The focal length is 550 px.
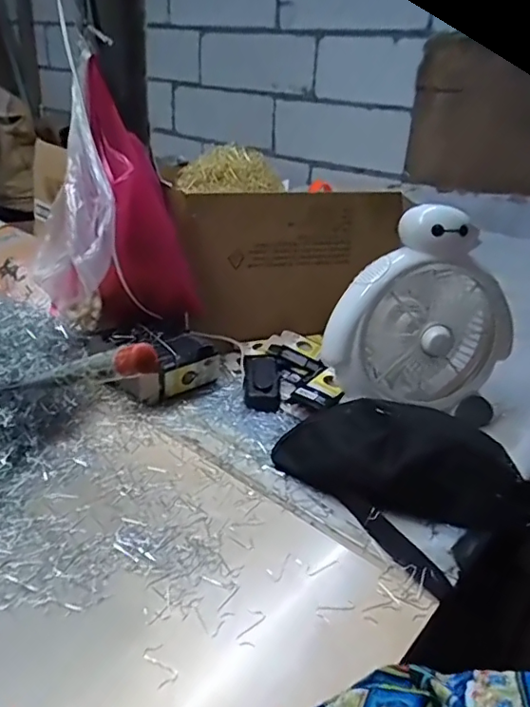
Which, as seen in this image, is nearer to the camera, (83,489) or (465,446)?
(465,446)

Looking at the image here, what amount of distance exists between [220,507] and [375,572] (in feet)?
0.55

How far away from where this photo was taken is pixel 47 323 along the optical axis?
2.217ft

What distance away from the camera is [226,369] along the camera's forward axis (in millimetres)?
824

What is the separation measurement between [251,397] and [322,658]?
0.38m

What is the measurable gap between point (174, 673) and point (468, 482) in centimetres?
31.2

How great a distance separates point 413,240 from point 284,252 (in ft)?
0.69

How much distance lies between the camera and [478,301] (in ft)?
2.35

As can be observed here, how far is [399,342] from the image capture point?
0.73m

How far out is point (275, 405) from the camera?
0.75m

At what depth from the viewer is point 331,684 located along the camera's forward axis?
1.386 feet

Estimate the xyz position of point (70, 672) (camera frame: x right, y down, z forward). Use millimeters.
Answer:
(-148, 243, 420)

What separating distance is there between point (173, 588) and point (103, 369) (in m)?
0.20

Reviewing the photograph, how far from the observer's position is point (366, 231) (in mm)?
898

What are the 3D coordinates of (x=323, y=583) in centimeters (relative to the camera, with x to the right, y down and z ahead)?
(5.3, 20.9, 50.1)

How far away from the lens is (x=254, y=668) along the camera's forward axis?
431 millimetres

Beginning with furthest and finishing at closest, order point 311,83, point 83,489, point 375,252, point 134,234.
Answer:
point 311,83 > point 375,252 > point 134,234 > point 83,489

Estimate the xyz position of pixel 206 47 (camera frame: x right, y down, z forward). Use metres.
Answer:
(-0.241, -1.260, 2.275)

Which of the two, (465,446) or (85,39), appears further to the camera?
(85,39)

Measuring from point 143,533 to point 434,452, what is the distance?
29.6 centimetres

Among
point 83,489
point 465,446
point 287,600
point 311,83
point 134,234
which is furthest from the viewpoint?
point 311,83

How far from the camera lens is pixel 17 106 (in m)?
2.52

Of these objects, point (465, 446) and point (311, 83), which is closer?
point (465, 446)
